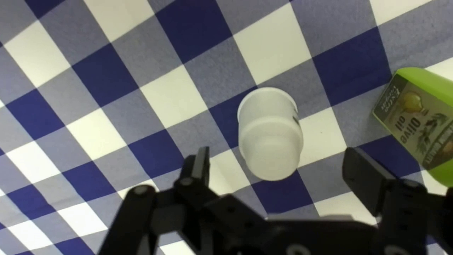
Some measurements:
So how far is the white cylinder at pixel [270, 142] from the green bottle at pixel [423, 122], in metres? 0.079 metres.
